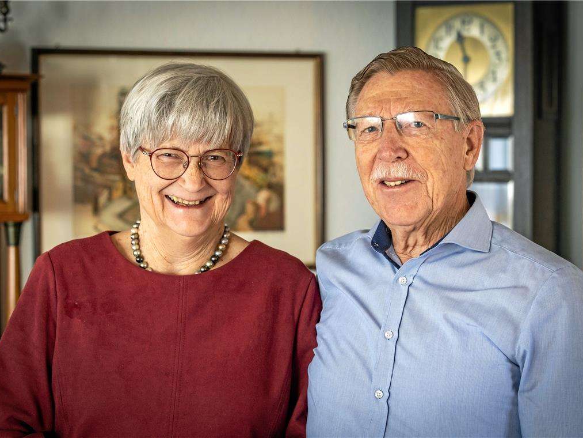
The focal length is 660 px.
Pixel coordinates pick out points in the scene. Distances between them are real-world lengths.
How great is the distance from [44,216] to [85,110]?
0.53 metres

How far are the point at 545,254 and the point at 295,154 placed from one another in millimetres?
1999

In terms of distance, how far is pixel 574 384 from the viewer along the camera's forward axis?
1133mm

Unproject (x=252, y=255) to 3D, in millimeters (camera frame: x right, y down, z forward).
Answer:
(-93, 86, 1562)

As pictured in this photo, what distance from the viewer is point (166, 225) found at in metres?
1.50

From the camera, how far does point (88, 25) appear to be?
3059 mm

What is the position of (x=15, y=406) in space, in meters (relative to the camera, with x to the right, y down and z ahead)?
(-0.59, 0.40, 1.40)

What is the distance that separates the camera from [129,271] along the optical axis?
1493 millimetres

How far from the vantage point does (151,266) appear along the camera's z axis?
154 cm

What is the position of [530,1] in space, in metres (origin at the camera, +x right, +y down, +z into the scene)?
(0.96, -0.87, 2.63)

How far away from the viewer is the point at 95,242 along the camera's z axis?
60.9 inches

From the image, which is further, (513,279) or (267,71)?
(267,71)

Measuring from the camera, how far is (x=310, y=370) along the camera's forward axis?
4.77ft

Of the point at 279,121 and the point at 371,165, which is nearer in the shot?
the point at 371,165

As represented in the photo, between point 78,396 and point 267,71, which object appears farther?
point 267,71

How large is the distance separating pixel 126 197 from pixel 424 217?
2015 mm

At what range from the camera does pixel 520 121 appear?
8.57 feet

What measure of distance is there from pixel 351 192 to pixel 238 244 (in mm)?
1648

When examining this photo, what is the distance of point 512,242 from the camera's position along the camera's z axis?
132 cm

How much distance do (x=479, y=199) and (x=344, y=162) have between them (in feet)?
5.74

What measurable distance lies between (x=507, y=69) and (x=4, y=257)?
2.38 m
